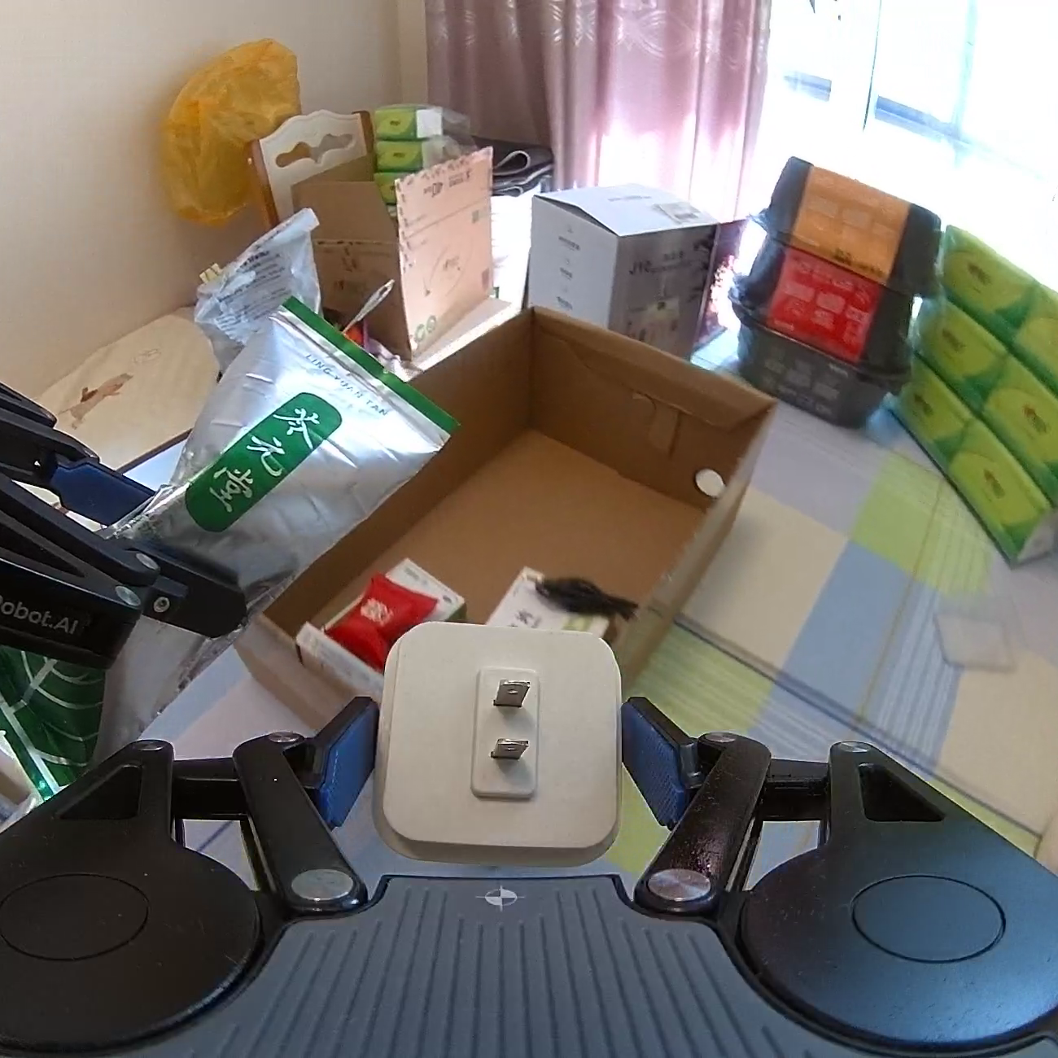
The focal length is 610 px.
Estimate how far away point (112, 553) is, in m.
0.122
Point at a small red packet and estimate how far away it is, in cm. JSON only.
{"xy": [390, 608], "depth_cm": 36.3}
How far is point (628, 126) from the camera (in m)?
1.248
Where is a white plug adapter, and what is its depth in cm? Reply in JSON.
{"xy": [499, 725], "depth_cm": 12.5}
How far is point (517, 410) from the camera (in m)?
0.521
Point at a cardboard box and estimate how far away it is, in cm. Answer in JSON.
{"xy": [621, 259], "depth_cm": 47.2}
